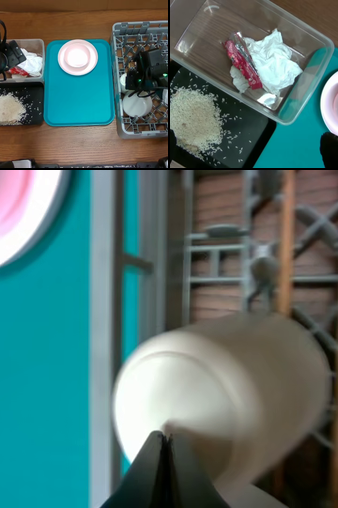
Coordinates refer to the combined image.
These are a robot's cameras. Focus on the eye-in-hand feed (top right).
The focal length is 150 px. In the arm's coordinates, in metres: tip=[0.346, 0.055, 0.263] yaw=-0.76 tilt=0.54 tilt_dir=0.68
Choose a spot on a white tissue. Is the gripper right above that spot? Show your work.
White tissue: pixel (274, 61)
Spot straight below the gripper: (240, 107)
Gap right in the picture: about 0.076 m
Gap up in the picture: about 0.105 m
Picture right, in the arm's axes = (cos(yaw), sin(yaw)) = (cos(-0.76), sin(-0.76)) = (0.725, -0.689)
Picture up, in the arm's axes = (-sin(yaw), cos(yaw)) = (0.689, 0.725)
Move = gap right * picture right + gap up * picture up = 0.076 * (0.725, -0.689) + 0.105 * (0.689, 0.725) = (0.127, 0.024) m
New position = tip + move = (0.346, 0.055) + (0.127, 0.024) = (0.473, 0.079) m
Distance to move = sqrt(0.127^2 + 0.024^2) = 0.129 m
Lined up (within 0.02 m)? 0.129 >= 0.02, so no
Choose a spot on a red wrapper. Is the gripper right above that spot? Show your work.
Red wrapper: pixel (244, 63)
Spot straight below the gripper: (240, 107)
Gap right in the picture: about 0.007 m
Gap up in the picture: about 0.096 m
Picture right, in the arm's axes = (cos(yaw), sin(yaw)) = (cos(-0.76), sin(-0.76)) = (0.725, -0.689)
Picture up, in the arm's axes = (-sin(yaw), cos(yaw)) = (0.689, 0.725)
Move = gap right * picture right + gap up * picture up = 0.007 * (0.725, -0.689) + 0.096 * (0.689, 0.725) = (0.071, 0.065) m
New position = tip + move = (0.346, 0.055) + (0.071, 0.065) = (0.417, 0.120) m
Distance to move = sqrt(0.071^2 + 0.065^2) = 0.096 m
Lined up (within 0.02 m)? 0.096 >= 0.02, so no
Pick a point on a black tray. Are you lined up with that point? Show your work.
Black tray: pixel (248, 126)
Spot straight below the gripper: (240, 107)
Gap right in the picture: about 0.021 m
Gap up in the picture: about -0.045 m
Picture right, in the arm's axes = (cos(yaw), sin(yaw)) = (cos(-0.76), sin(-0.76)) = (0.725, -0.689)
Picture up, in the arm's axes = (-sin(yaw), cos(yaw)) = (0.689, 0.725)
Move = gap right * picture right + gap up * picture up = 0.021 * (0.725, -0.689) + (-0.045) * (0.689, 0.725) = (-0.016, -0.047) m
New position = tip + move = (0.346, 0.055) + (-0.016, -0.047) = (0.330, 0.008) m
Distance to move = sqrt((-0.016)^2 + (-0.047)^2) = 0.050 m
Lined up (within 0.02 m)? 0.050 >= 0.02, so no
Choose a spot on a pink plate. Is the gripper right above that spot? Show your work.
Pink plate: pixel (327, 100)
Spot straight below the gripper: (240, 107)
Gap right in the picture: about 0.212 m
Gap up in the picture: about 0.018 m
Picture right, in the arm's axes = (cos(yaw), sin(yaw)) = (cos(-0.76), sin(-0.76)) = (0.725, -0.689)
Picture up, in the arm's axes = (-sin(yaw), cos(yaw)) = (0.689, 0.725)
Move = gap right * picture right + gap up * picture up = 0.212 * (0.725, -0.689) + 0.018 * (0.689, 0.725) = (0.166, -0.133) m
New position = tip + move = (0.346, 0.055) + (0.166, -0.133) = (0.512, -0.078) m
Distance to move = sqrt(0.166^2 + (-0.133)^2) = 0.213 m
Lined up (within 0.02 m)? 0.213 >= 0.02, so no
